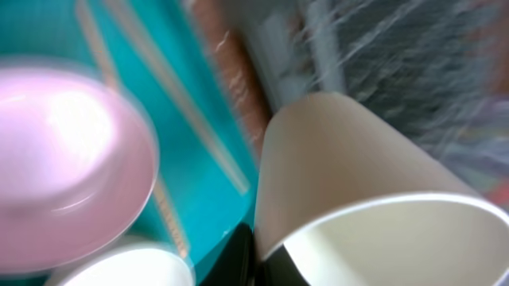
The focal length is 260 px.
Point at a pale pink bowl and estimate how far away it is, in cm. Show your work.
Pixel: (80, 155)
Endpoints: (79, 75), (79, 257)
Size in the image = 257 - 75 = 182 px
Real size: about 12.4 cm
Depth = focal length * real size / size in the image = 260 * 12.4 / 182 = 17.7 cm
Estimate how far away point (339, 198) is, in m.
0.064
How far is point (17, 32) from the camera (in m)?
0.159
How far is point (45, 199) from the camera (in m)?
0.180
